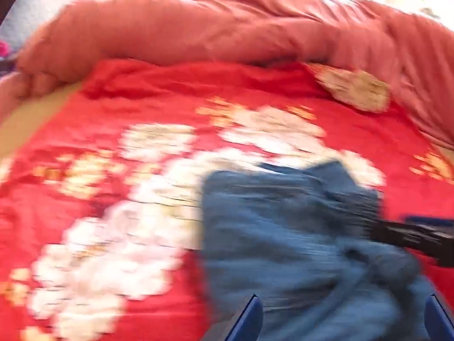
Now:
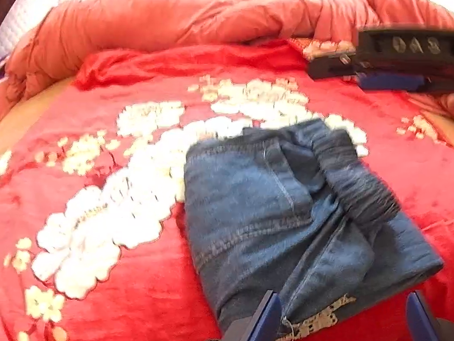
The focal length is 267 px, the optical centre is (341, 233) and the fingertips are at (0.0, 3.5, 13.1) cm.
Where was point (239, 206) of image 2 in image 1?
[258, 259]
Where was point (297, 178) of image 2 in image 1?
[321, 232]
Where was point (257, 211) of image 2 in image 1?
[278, 268]
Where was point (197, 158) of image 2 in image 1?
[215, 196]
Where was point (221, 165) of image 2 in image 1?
[241, 208]
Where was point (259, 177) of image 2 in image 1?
[280, 227]
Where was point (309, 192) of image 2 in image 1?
[333, 250]
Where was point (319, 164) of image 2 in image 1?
[344, 219]
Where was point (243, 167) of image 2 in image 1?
[264, 214]
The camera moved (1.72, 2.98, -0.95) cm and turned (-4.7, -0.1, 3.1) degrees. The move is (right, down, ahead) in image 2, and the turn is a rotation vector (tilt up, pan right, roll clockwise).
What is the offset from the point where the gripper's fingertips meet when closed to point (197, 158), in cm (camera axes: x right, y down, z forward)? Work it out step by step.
Same point in image 1: (215, 196)
Lens distortion: too large to triangulate
Depth: about 19.3 cm
Right of the camera: about -12.0 cm
Down from the camera: about -6.2 cm
Offset = (right, down, depth) - fingertips = (-12.0, -6.2, 19.3) - (0.0, 3.5, 13.1) = (-12.0, -9.7, 6.2) cm
Is that point where the fingertips would close? no
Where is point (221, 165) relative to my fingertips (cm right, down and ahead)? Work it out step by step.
Same point in image 1: (241, 208)
Lens distortion: too large to triangulate
Depth: about 18.8 cm
Right of the camera: about -9.3 cm
Down from the camera: about -5.3 cm
Offset = (right, down, depth) - fingertips = (-9.3, -5.3, 18.8) - (0.0, 3.5, 13.1) = (-9.3, -8.8, 5.7) cm
Is that point where the fingertips would close? no
